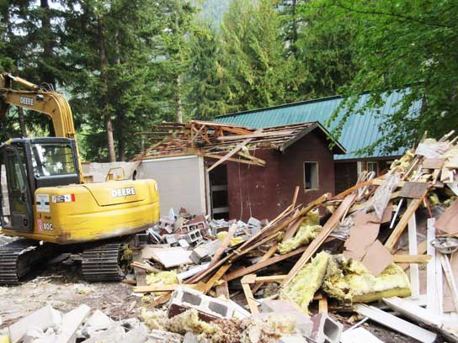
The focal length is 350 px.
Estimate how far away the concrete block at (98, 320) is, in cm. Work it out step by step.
Opposite edges: (90, 315), (107, 328)
Actual size ≈ 28.6 cm
Apparent size = √((107 - 90)² + (328 - 315)²) = 21 px
Distance from the camera = focal length · actual size / apparent size = 350 · 28.6 / 21 = 476.7 cm
